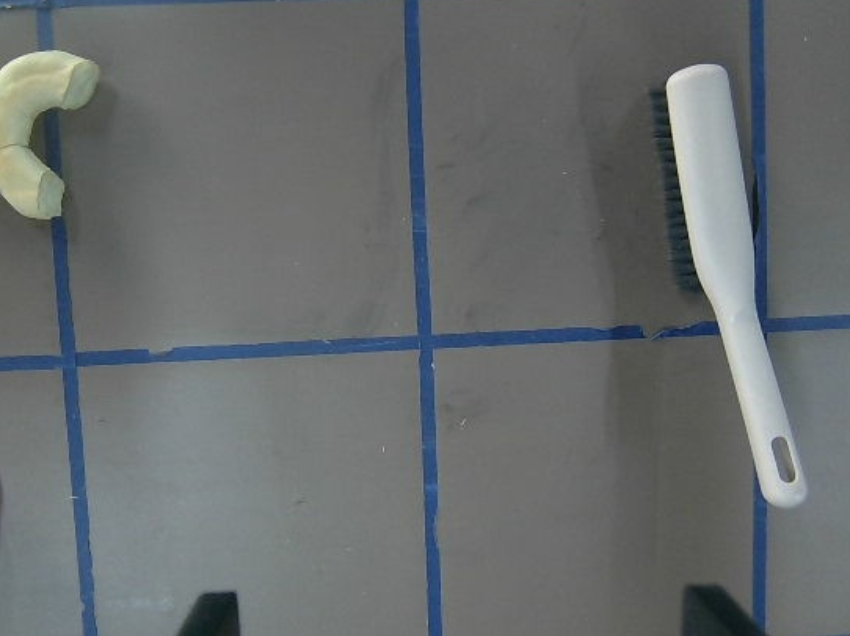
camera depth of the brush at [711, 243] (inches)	17.9
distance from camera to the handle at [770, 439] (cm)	44.6
